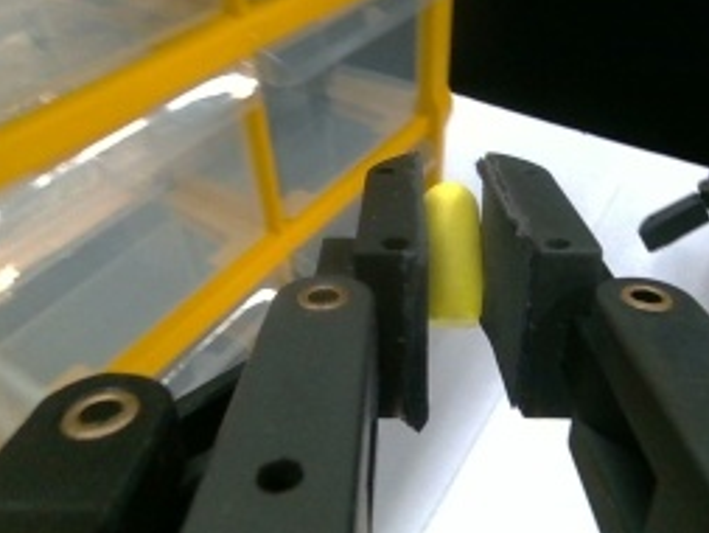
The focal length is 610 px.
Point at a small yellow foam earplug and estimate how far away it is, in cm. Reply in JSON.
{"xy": [452, 211], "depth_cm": 11.0}
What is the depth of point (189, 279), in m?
0.233
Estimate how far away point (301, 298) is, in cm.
7.7
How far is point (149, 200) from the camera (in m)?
0.203
